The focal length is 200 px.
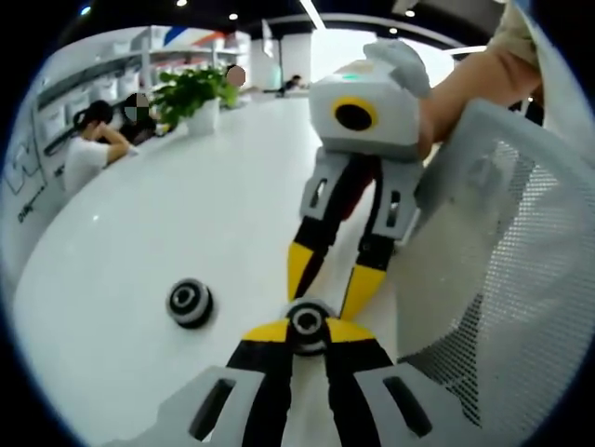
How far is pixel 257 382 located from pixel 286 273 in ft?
0.397

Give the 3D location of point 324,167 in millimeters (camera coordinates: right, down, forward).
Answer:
(17, -48, 146)

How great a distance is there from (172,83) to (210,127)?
25.7 centimetres

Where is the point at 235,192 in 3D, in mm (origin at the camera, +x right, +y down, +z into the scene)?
(-102, -56, 283)

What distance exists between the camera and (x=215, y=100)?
0.581m

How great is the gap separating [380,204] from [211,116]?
2.470ft

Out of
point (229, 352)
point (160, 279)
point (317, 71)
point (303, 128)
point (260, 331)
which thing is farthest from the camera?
point (317, 71)

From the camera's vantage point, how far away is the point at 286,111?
86.9cm

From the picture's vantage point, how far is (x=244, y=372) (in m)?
0.061

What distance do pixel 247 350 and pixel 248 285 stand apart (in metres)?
0.091

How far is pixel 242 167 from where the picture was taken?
1.150 feet

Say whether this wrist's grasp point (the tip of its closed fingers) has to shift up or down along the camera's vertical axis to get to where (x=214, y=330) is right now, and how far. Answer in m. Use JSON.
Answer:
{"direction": "down", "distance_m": 0.022}

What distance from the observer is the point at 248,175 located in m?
0.323

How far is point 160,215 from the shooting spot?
0.248 meters

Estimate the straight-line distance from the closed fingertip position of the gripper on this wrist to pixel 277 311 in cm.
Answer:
4.1

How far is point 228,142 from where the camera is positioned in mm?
489

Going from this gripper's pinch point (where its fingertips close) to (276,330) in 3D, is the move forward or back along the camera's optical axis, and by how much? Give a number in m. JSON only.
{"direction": "back", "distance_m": 0.019}

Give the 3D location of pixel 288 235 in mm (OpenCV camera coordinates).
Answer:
(-16, 6, 212)

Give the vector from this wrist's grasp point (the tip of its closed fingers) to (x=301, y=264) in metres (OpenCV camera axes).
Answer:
(-0.005, -0.033, 0.031)

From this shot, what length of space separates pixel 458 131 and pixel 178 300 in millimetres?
304

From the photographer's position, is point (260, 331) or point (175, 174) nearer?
point (260, 331)

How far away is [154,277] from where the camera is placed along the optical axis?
0.166 metres

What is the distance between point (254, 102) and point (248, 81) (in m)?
3.560

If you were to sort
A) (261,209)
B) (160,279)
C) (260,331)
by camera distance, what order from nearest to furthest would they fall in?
(260,331) < (160,279) < (261,209)

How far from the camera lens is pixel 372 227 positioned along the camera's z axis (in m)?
0.127

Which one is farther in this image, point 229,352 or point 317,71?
point 317,71

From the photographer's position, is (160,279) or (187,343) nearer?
(187,343)
